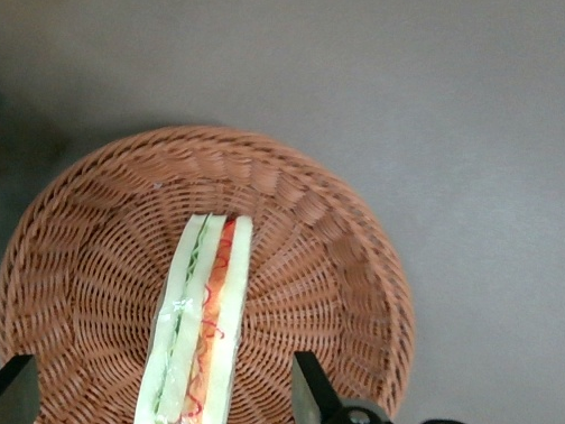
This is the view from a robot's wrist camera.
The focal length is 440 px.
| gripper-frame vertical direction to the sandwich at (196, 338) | down |
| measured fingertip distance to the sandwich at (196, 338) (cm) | 9.7 |
